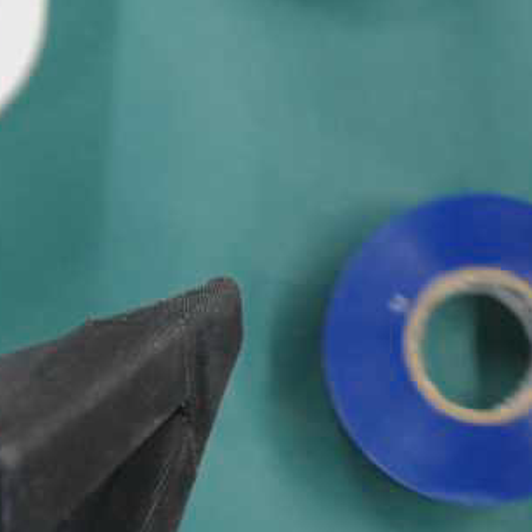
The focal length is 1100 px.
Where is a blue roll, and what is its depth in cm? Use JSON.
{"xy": [493, 245], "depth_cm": 26.6}
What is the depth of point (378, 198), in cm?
28.3
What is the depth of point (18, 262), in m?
0.268
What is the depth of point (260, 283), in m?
0.274
